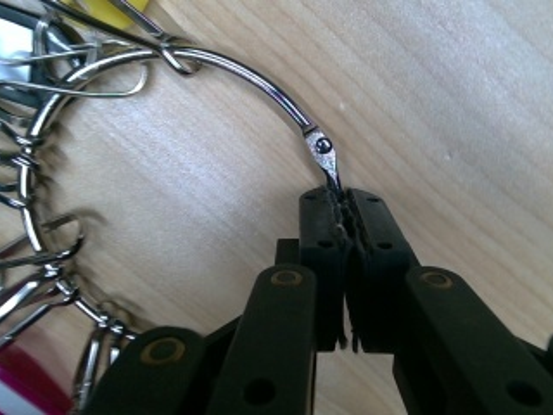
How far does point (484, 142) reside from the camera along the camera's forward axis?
98 mm

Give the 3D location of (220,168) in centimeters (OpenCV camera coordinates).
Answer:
(-1.5, -1.1, 10.4)

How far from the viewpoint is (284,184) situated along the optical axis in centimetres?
10.5

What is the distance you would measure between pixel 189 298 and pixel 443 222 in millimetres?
80

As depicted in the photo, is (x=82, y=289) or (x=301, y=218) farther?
(x=82, y=289)

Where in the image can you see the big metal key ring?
(227, 70)

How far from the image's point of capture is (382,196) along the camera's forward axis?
0.10 meters

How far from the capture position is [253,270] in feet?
0.37

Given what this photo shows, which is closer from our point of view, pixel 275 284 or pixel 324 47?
pixel 275 284

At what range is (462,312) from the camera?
2.37 inches

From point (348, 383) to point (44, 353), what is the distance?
0.10 meters

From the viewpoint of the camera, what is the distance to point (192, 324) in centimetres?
12.0

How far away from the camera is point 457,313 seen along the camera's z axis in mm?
60

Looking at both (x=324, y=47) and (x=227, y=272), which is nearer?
(x=324, y=47)

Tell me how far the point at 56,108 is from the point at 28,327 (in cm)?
6.9

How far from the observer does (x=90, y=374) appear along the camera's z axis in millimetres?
122

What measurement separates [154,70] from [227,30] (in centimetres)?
2.1

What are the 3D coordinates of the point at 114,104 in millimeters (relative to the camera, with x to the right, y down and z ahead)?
(-42, -27, 100)
